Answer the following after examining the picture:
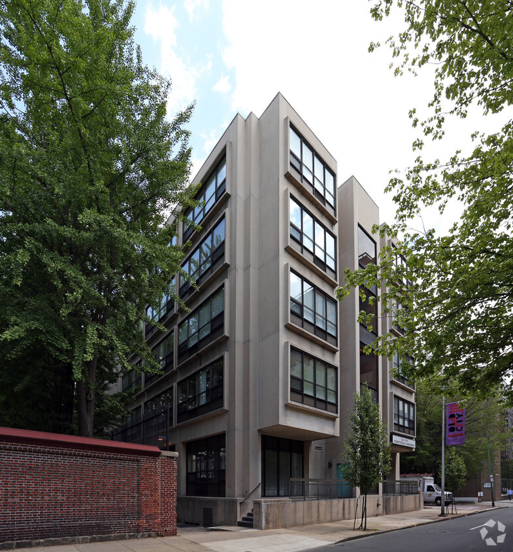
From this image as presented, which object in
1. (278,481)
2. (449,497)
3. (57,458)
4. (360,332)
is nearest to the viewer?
(57,458)

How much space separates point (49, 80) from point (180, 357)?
17.5m

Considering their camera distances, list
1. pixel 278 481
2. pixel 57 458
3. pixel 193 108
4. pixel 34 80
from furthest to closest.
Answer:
1. pixel 278 481
2. pixel 193 108
3. pixel 34 80
4. pixel 57 458

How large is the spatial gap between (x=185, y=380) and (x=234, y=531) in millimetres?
10637

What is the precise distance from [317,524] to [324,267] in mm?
11911

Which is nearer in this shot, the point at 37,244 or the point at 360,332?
the point at 37,244

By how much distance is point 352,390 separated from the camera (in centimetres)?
2795

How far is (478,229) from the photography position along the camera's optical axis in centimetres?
1100

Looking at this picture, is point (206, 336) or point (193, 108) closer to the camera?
point (193, 108)

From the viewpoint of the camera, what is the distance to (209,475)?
24844 mm

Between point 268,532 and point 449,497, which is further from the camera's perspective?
point 449,497

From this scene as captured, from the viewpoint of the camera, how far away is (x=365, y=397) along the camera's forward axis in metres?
22.3

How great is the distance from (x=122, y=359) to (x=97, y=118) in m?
7.61

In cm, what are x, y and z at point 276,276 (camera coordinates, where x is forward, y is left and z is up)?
(2275, -86, -1)

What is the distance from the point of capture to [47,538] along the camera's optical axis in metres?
12.2

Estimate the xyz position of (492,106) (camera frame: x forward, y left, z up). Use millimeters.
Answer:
(10570, -4832, 3473)

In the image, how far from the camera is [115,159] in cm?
1692

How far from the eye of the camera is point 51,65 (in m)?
15.2

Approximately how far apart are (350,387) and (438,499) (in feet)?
73.8

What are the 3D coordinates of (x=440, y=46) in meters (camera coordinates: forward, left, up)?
(11.16, -3.99, 4.95)

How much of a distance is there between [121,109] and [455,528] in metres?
21.6

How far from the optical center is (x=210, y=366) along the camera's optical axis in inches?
979

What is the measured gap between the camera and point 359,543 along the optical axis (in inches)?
648
